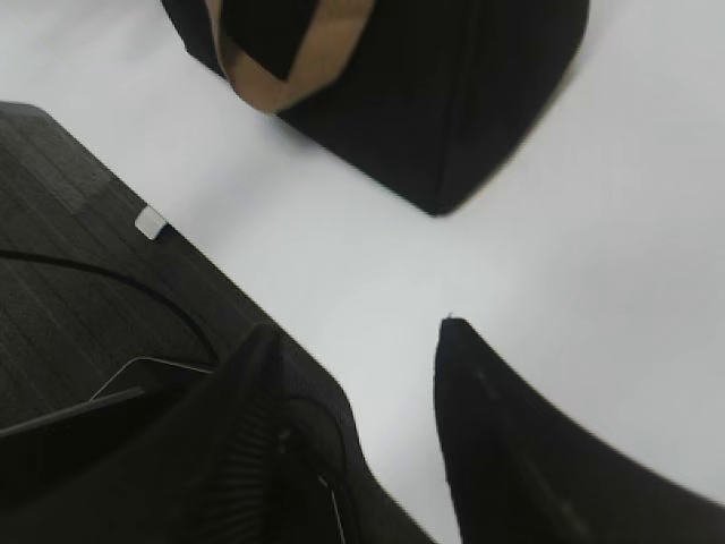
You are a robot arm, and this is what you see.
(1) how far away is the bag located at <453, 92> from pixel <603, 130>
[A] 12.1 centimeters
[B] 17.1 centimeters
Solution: [B] 17.1 centimeters
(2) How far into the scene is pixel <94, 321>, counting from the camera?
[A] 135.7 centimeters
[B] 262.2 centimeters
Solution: [A] 135.7 centimeters
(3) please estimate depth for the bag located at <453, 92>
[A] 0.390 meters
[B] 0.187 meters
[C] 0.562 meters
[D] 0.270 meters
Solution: [D] 0.270 meters
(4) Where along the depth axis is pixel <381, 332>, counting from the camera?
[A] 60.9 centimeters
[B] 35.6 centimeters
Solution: [B] 35.6 centimeters
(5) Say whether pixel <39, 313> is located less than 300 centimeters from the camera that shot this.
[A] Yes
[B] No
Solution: [A] Yes
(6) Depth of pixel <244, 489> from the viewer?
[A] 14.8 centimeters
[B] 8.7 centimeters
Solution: [B] 8.7 centimeters
